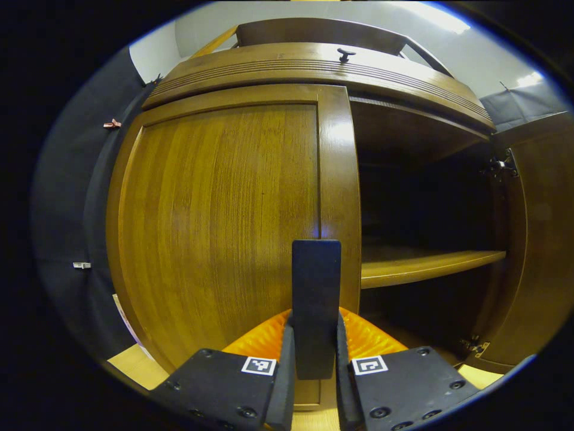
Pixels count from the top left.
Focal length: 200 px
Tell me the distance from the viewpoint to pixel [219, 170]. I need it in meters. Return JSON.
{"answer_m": 0.173}
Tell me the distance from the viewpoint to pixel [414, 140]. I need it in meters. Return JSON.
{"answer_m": 0.277}
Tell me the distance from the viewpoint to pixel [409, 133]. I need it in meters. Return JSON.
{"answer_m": 0.255}
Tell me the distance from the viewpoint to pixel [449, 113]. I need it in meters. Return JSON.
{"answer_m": 0.170}
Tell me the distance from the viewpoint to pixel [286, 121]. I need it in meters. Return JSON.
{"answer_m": 0.171}
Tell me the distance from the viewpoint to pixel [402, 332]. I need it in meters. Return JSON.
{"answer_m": 0.376}
